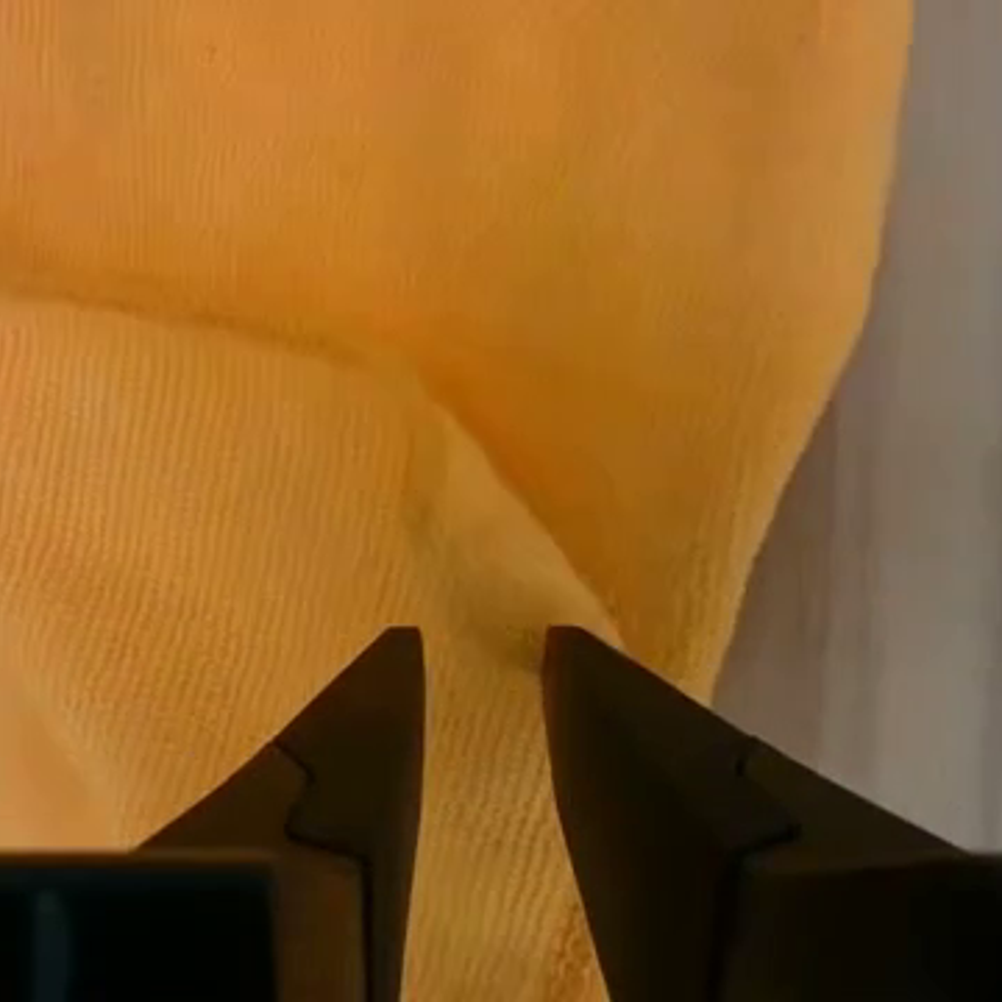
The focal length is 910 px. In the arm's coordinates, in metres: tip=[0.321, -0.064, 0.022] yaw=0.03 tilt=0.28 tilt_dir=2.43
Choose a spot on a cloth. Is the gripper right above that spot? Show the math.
Cloth: at (480, 560)
Where the gripper would land: (513, 619)
Error right in the picture ≈ -0.005 m
Error up in the picture ≈ 0.008 m
Picture right, in the arm's axes = (cos(yaw), sin(yaw)) = (cos(0.03), sin(0.03)) = (1.000, 0.030)
Picture up, in the arm's axes = (-sin(yaw), cos(yaw)) = (-0.030, 1.000)
Move = error right * picture right + error up * picture up = -0.005 * (1.000, 0.030) + 0.008 * (-0.030, 1.000) = (-0.005, 0.008) m
New position = tip + move = (0.321, -0.064) + (-0.005, 0.008) = (0.316, -0.056) m
Distance to move = sqrt((-0.005)^2 + 0.008^2) = 0.009 m
Lined up (within 0.02 m)? 0.009 < 0.02, so yes
